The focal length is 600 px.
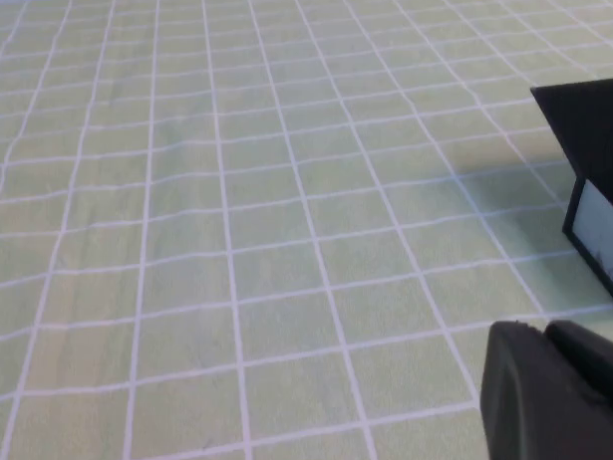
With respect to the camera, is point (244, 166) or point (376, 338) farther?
point (244, 166)

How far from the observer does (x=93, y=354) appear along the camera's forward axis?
0.283 metres

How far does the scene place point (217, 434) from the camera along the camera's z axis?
247 millimetres

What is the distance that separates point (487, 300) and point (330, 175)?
0.136 m

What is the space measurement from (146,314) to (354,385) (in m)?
0.112

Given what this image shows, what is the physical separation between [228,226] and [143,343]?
9.2 centimetres

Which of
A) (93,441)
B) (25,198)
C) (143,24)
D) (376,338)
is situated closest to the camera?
(93,441)

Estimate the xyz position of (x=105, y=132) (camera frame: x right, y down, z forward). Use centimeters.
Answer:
(-14.8, -7.2, 44.7)

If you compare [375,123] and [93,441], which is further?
[375,123]

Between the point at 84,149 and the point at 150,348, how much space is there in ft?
0.662

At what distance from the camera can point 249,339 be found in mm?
285

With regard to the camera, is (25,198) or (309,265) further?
(25,198)

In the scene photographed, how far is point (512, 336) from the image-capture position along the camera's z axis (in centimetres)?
10.4

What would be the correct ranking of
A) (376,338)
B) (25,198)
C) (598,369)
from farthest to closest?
1. (25,198)
2. (376,338)
3. (598,369)

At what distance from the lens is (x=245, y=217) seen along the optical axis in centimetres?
35.8

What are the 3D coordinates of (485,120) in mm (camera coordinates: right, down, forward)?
(127, -77, 430)

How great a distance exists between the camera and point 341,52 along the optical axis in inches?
21.08

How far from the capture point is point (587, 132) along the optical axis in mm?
305

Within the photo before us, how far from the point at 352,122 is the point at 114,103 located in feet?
0.634

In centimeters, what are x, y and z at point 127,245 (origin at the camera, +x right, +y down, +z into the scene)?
(-10.3, 0.9, 34.5)

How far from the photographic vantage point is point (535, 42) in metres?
0.527

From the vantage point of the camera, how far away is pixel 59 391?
0.268 metres

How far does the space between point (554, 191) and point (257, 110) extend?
0.222 meters
